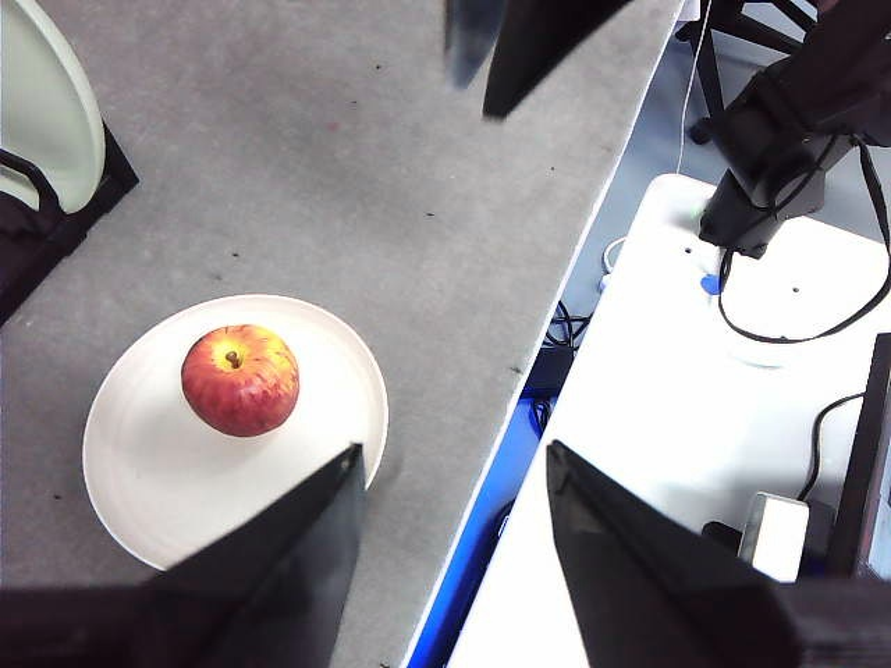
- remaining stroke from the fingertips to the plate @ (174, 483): 25.2 centimeters
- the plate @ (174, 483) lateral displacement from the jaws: left by 19.0 centimeters
